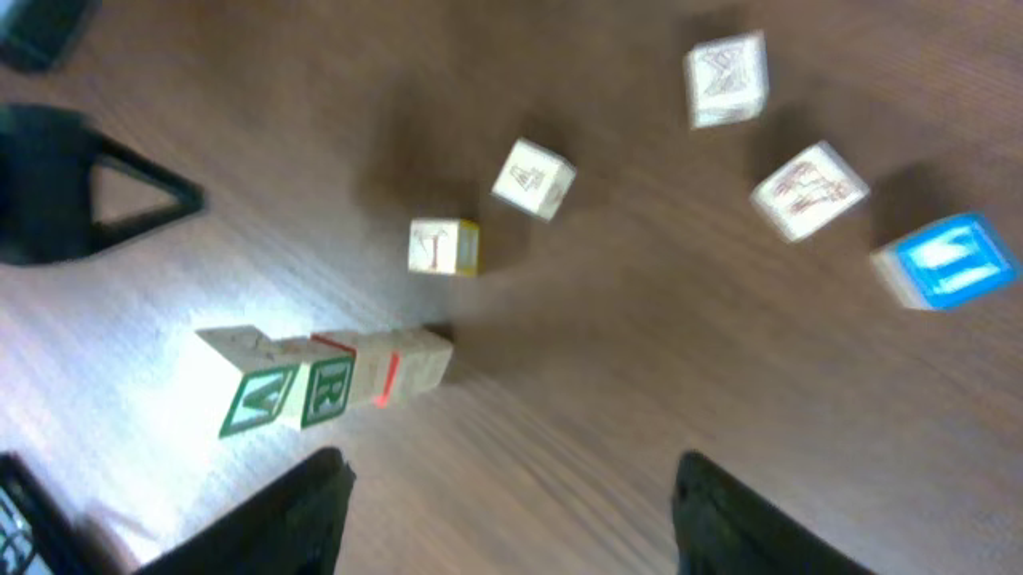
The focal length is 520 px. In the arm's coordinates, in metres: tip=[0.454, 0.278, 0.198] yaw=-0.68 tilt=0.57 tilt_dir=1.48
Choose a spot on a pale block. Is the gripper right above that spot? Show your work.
Pale block: at (816, 189)
Spot straight below the gripper: (631, 364)
Error right in the picture ≈ 0.084 m
Error up in the picture ≈ 0.084 m
Picture right, in the arm's axes = (cos(yaw), sin(yaw)) = (cos(-0.68), sin(-0.68)) = (0.778, -0.629)
Picture up, in the arm's axes = (-sin(yaw), cos(yaw)) = (0.629, 0.778)
Move = error right × picture right + error up × picture up = 0.084 × (0.778, -0.629) + 0.084 × (0.629, 0.778) = (0.118, 0.013) m
Target = tip + move = (0.454, 0.278) + (0.118, 0.013) = (0.572, 0.291) m
Length of the move = √(0.118² + 0.013²) = 0.119 m
Lined up (within 0.02 m)? 0.119 ≥ 0.02, so no
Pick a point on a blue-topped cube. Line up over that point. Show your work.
Blue-topped cube: at (950, 262)
Spot straight below the gripper: (631, 364)
Error right in the picture ≈ 0.131 m
Error up in the picture ≈ 0.051 m
Picture right, in the arm's axes = (cos(yaw), sin(yaw)) = (cos(-0.68), sin(-0.68)) = (0.778, -0.629)
Picture up, in the arm's axes = (-sin(yaw), cos(yaw)) = (0.629, 0.778)
Move = error right × picture right + error up × picture up = 0.131 × (0.778, -0.629) + 0.051 × (0.629, 0.778) = (0.134, -0.043) m
Target = tip + move = (0.454, 0.278) + (0.134, -0.043) = (0.588, 0.235) m
Length of the move = √(0.134² + (-0.043)²) = 0.141 m
Lined up already (within 0.02 m)? 0.141 ≥ 0.02, so no
